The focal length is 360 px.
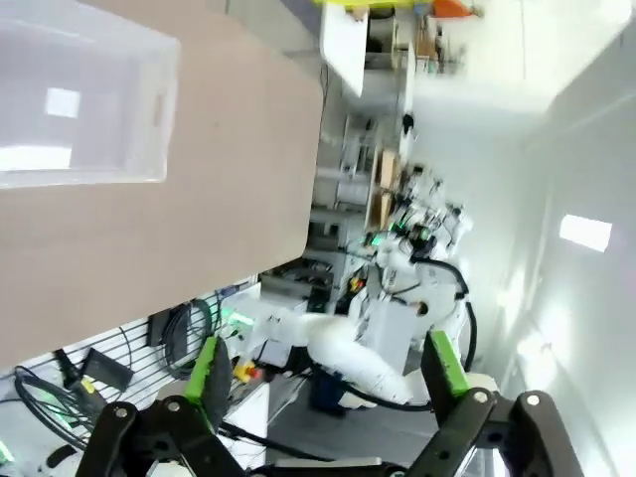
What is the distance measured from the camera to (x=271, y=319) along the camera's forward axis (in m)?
1.090

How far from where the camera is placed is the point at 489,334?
4434 millimetres

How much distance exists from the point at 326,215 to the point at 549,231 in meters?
2.169

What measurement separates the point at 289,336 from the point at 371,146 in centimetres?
342.2

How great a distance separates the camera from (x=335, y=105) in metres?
3.770

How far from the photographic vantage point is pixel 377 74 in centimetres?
352.8

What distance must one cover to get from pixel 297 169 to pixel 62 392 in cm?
85.5

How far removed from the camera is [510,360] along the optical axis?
3287 mm

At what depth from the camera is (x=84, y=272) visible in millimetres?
443

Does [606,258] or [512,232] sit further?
[512,232]

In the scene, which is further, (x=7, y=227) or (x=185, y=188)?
(x=185, y=188)

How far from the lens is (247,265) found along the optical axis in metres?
0.896

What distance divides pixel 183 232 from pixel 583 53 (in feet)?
13.812

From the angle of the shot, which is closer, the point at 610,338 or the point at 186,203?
the point at 186,203

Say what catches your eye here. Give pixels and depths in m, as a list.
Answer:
- basket (79, 99): 0.378 m

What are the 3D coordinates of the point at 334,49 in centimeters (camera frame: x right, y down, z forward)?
(6.3, -71.9, 120.3)

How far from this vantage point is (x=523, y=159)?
3.930 meters

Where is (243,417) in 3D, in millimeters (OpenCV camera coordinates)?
(-269, 640, 1202)
